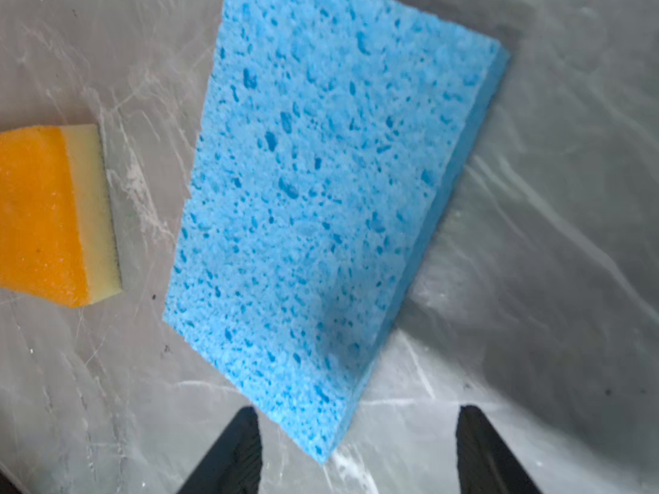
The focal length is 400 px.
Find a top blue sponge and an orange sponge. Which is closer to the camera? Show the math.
Top blue sponge: pixel (349, 86), depth ≈ 9.9 cm
Orange sponge: pixel (25, 183), depth ≈ 16.9 cm
Depths: 9.9 < 16.9
Closer to the camera: top blue sponge
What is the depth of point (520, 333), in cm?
10.2
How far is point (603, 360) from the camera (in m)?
0.094
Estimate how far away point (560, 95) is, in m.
0.090
